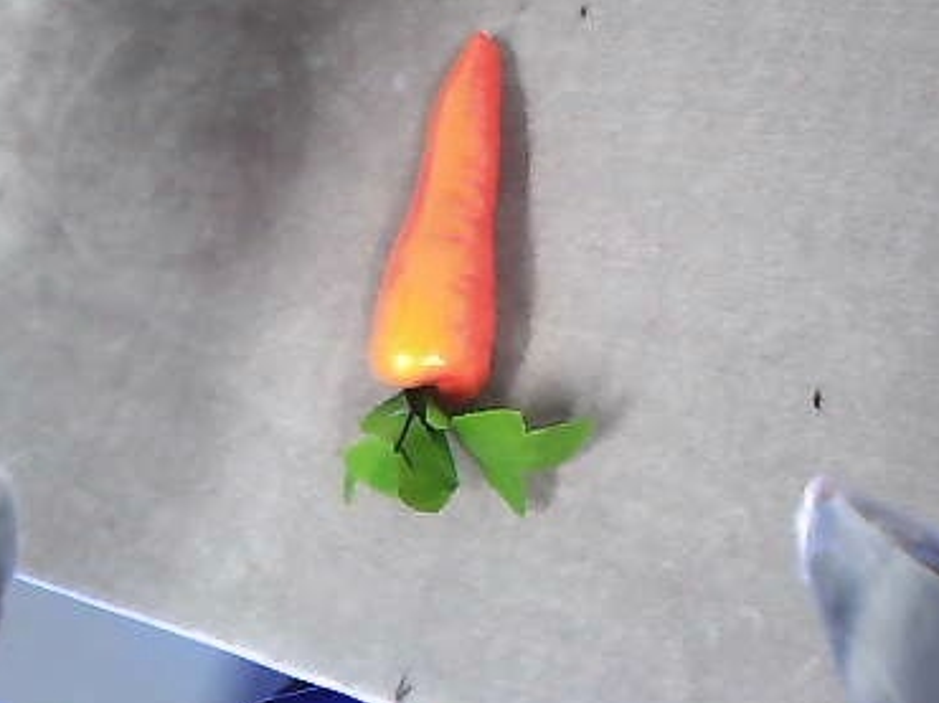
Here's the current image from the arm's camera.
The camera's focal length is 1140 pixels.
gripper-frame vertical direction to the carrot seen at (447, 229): down
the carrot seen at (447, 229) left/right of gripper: right
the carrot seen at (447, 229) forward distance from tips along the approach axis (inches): 10
